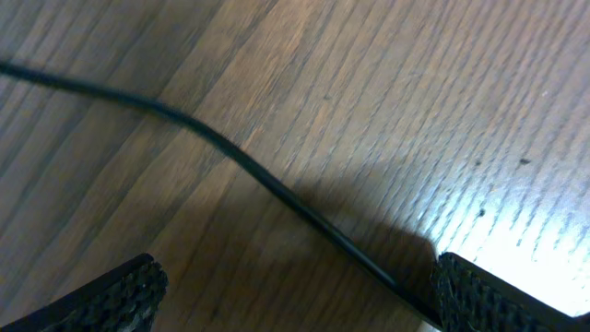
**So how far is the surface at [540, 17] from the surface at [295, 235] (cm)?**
11.1 cm

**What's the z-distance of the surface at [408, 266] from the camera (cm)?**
9.8 cm

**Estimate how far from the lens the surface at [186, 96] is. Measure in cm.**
10.4 cm

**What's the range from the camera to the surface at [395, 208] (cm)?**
9.9 cm

